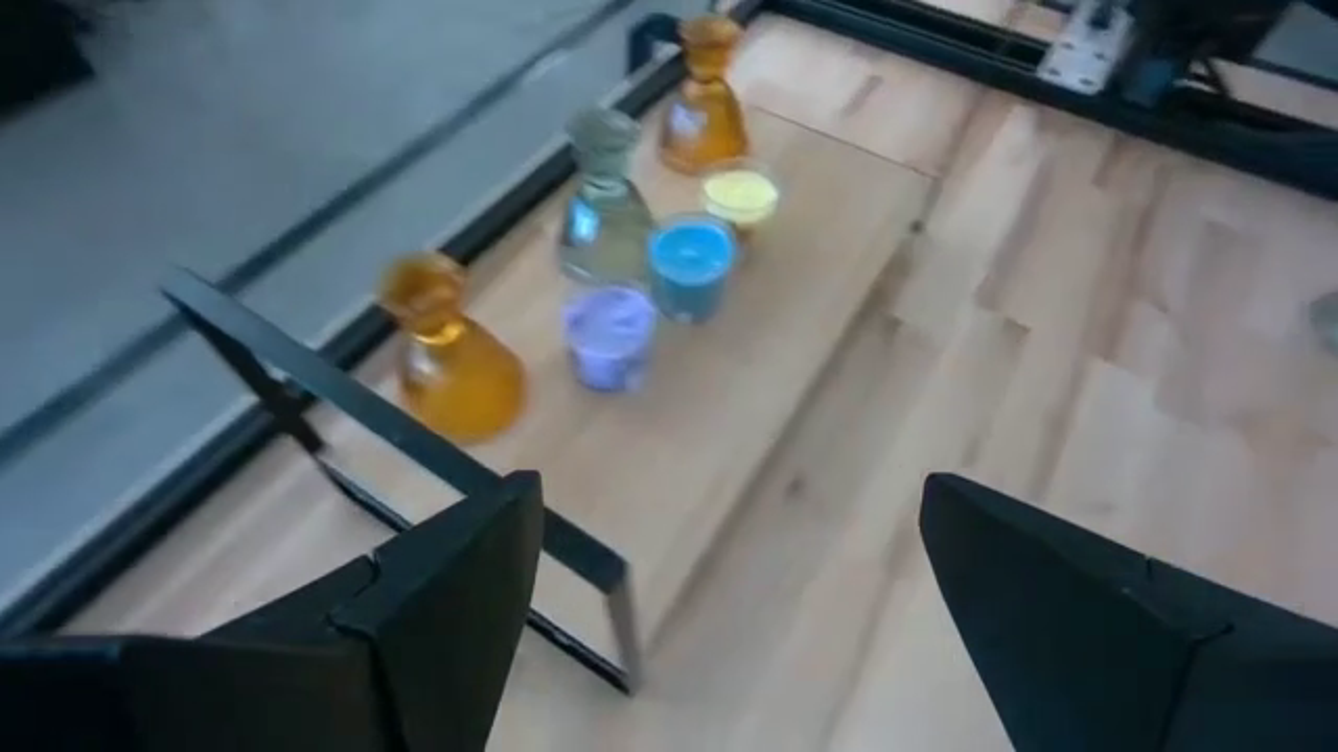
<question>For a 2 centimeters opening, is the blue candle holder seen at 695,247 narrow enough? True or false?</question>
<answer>false</answer>
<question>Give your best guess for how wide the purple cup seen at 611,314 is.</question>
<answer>4.5 centimeters</answer>
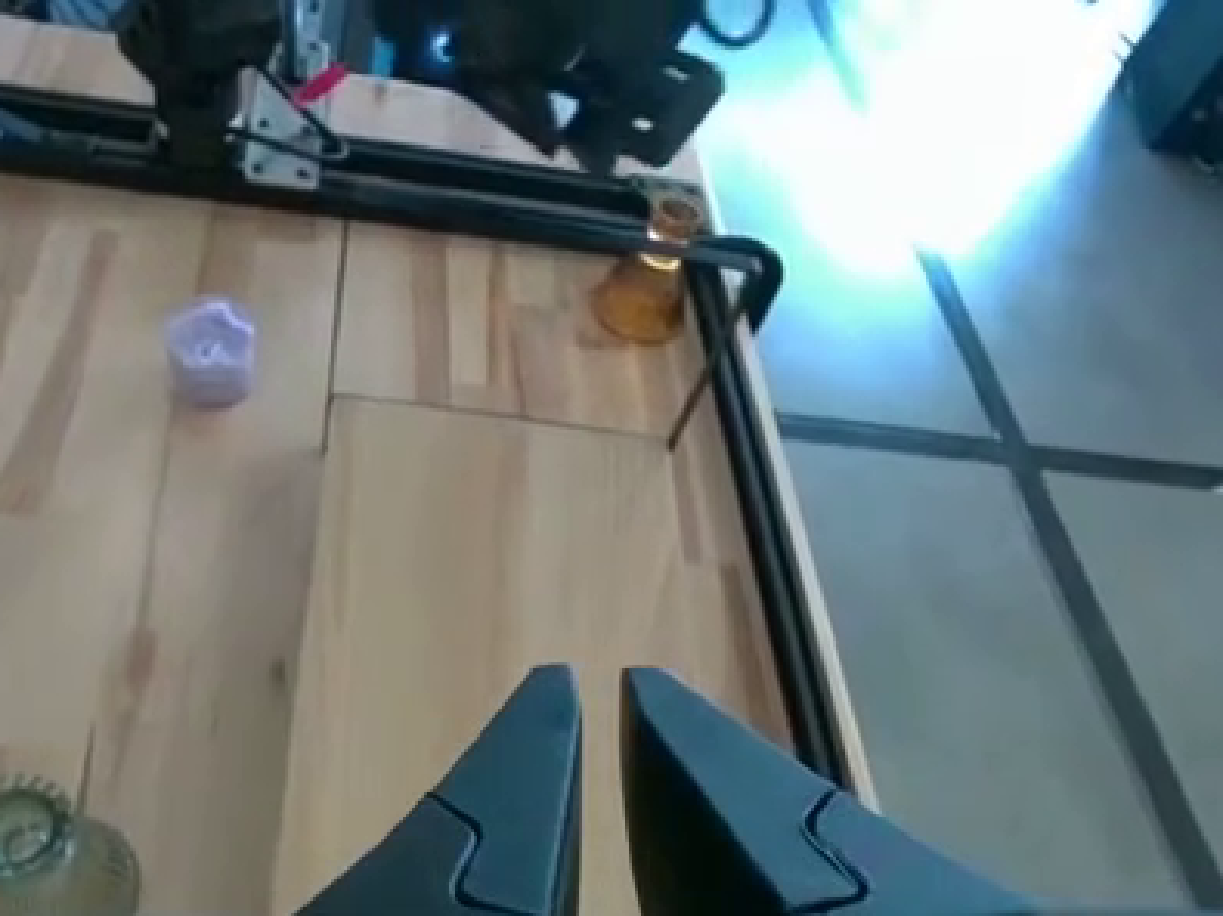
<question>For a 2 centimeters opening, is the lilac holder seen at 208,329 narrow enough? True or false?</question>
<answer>false</answer>
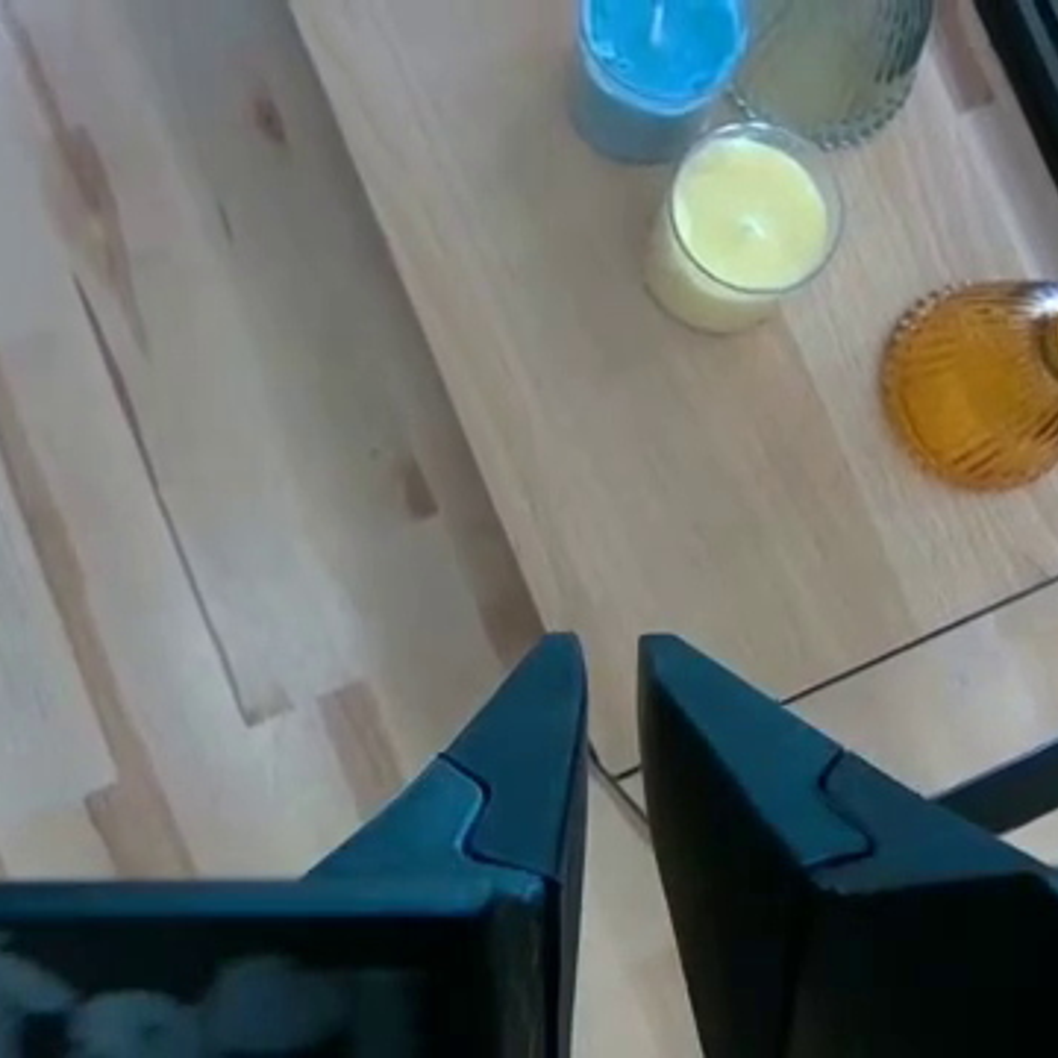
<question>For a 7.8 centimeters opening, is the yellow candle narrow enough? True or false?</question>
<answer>true</answer>
